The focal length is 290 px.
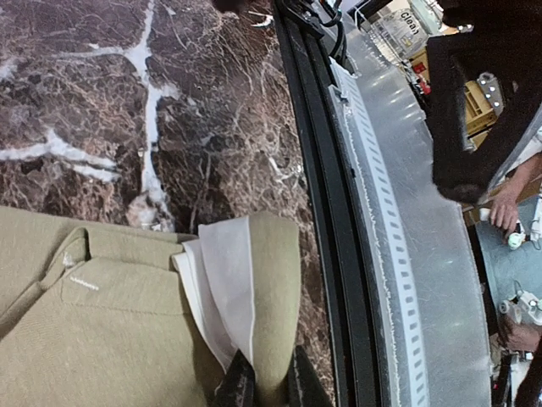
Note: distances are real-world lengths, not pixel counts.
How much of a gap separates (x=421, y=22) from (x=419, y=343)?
658 mm

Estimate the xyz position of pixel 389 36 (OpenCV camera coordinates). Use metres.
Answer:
(0.296, -0.395, 0.564)

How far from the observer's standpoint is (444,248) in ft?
1.094

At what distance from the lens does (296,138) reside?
187 mm

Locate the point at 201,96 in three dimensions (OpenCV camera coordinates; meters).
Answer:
(-0.033, -0.057, 0.142)

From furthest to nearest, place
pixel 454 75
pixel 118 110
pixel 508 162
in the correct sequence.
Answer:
pixel 118 110 → pixel 454 75 → pixel 508 162

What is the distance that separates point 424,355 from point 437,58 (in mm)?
226

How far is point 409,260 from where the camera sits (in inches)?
9.14

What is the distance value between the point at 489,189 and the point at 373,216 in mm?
149

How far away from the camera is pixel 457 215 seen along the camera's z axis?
1.617 feet

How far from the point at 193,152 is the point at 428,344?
24.4 centimetres

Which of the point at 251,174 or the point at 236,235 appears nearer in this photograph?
the point at 236,235

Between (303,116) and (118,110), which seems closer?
(118,110)

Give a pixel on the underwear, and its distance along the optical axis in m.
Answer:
(102, 322), 0.069 m

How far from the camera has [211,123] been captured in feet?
0.460

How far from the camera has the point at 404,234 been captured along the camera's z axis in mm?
243

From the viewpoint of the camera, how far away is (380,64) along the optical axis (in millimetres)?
521

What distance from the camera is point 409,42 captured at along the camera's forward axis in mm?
554
